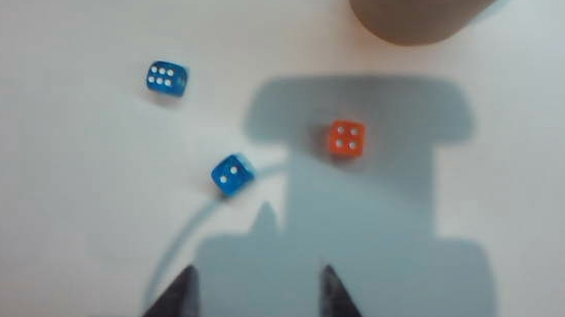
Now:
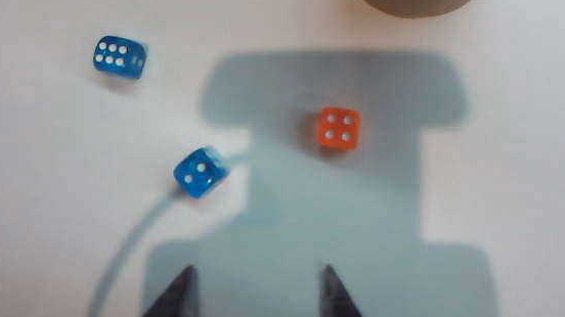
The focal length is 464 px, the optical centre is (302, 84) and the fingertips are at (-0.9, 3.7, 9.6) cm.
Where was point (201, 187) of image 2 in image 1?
[233, 186]
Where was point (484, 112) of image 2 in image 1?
[488, 127]
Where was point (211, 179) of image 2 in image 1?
[241, 180]
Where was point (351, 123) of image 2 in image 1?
[357, 134]
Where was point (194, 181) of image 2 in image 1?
[228, 181]
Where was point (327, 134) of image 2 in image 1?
[337, 143]
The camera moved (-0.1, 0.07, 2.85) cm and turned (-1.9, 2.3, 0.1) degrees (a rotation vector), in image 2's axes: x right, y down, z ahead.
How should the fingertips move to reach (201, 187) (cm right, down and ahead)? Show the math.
Match in image 1: (233, 186)
Lens distortion: small
Without the rotation = (233, 186) rotated by (1.9, -2.3, -0.1) degrees = (215, 171)
Parallax in y = 171 - 187 = -16 px
Pixels from centre = 171 - 84 = 87 px
Depth = (focal length × move down - pixels from centre × move ahead) / parallax = (464 × 0.07 - 87 × 2.85) / (-16) = (32.48 - 247.95) / (-16) = -215.47 / (-16) = 13.5 cm
Right of the camera = (x - centre x) × depth / focal length = (201 - 302) × 13.5 / 464 = -2.9 cm
Down from the camera = (y - centre y) × depth / focal length = (187 - 84) × 13.5 / 464 = 3.0 cm
From the fingertips = (right, down, depth) - fingertips = (-2.9, 3.0, 13.5) - (-0.9, 3.7, 9.6) = (-2.0, -0.7, 3.9) cm
Would closing now pinch that exact spot? no
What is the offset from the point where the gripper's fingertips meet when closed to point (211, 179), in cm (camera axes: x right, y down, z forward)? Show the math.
Match in image 1: (241, 180)
Lens distortion: small
Without the rotation = (241, 180) rotated by (1.9, -2.3, -0.1) degrees = (223, 165)
Parallax in y = 165 - 179 = -14 px
Pixels from centre = 165 - 84 = 81 px
Depth = (focal length × move down - pixels from centre × move ahead) / parallax = (464 × 0.07 - 81 × 2.85) / (-14) = (32.48 - 230.85) / (-14) = -198.37 / (-14) = 14.2 cm
Right of the camera = (x - centre x) × depth / focal length = (211 - 302) × 14.2 / 464 = -2.8 cm
Down from the camera = (y - centre y) × depth / focal length = (179 - 84) × 14.2 / 464 = 2.9 cm
From the fingertips = (right, down, depth) - fingertips = (-2.8, 2.9, 14.2) - (-0.9, 3.7, 9.6) = (-1.9, -0.8, 4.6) cm
Would closing now pinch that exact spot? no
